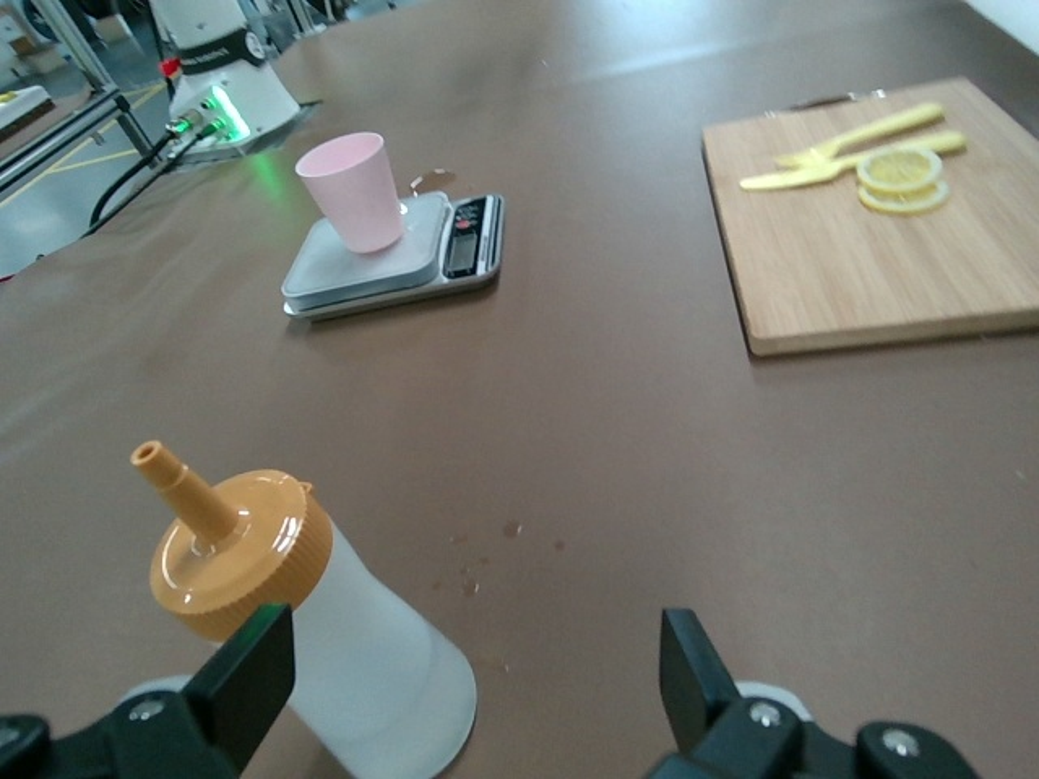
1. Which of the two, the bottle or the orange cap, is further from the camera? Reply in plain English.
Of the bottle and the orange cap, the more distant from the viewpoint is the bottle.
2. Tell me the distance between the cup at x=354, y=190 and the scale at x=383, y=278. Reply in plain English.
The distance of the cup from the scale is about 7.4 centimetres.
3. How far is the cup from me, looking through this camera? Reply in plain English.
The camera sees the cup at a depth of 51.3 centimetres.
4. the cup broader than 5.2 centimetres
yes
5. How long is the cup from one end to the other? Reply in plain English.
The real-world length of the cup comes to approximately 10.2 centimetres.
